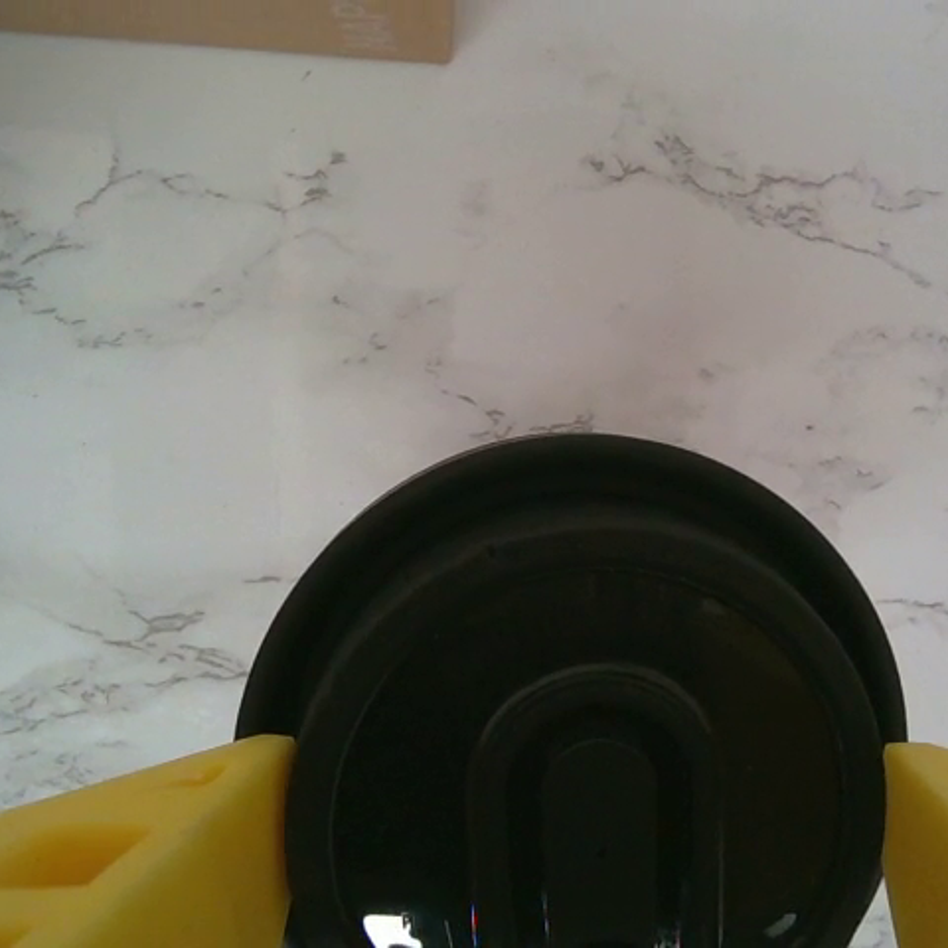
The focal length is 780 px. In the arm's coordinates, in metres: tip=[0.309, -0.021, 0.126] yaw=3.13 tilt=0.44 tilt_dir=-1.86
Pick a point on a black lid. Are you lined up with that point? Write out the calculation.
Black lid: at (581, 682)
Spot straight below the gripper: (588, 776)
Offset right in the picture ≈ -0.001 m
Offset up in the picture ≈ 0.015 m
Picture right, in the arm's axes = (cos(yaw), sin(yaw)) = (cos(3.13), sin(3.13)) = (-1.000, 0.012)
Picture up, in the arm's axes = (-sin(yaw), cos(yaw)) = (-0.012, -1.000)
Move = offset right × picture right + offset up × picture up = -0.001 × (-1.000, 0.012) + 0.015 × (-0.012, -1.000) = (0.001, -0.015) m
Goal = tip + move = (0.309, -0.021) + (0.001, -0.015) = (0.310, -0.036) m
Length of the move = √(0.001² + (-0.015)²) = 0.015 m
Lined up (within 0.02 m)? 0.015 < 0.02, so yes
